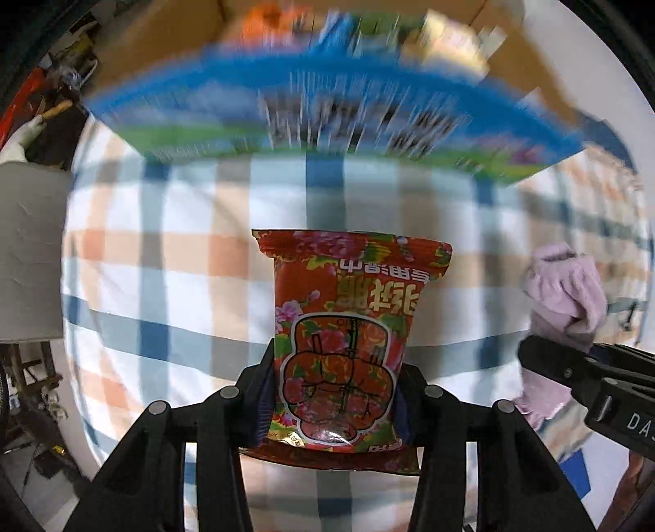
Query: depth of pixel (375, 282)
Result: 0.09 metres, roughly.
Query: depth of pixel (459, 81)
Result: 0.07 metres, roughly.
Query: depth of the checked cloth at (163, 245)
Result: 0.15 metres, roughly.
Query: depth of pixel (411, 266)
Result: 0.09 metres, roughly.
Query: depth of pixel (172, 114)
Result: 0.09 metres, roughly.
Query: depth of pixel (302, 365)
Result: 0.09 metres, roughly.
